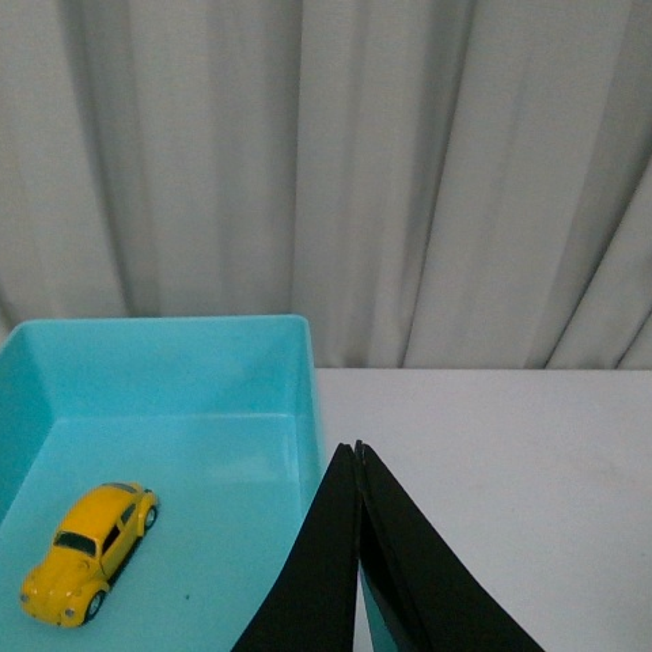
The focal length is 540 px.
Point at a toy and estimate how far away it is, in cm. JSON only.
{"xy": [64, 591], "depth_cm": 31.7}
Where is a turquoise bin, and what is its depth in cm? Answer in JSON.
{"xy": [190, 408], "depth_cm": 49.4}
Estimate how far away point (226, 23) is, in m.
0.391
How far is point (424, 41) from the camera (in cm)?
40.2
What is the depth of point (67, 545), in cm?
33.5
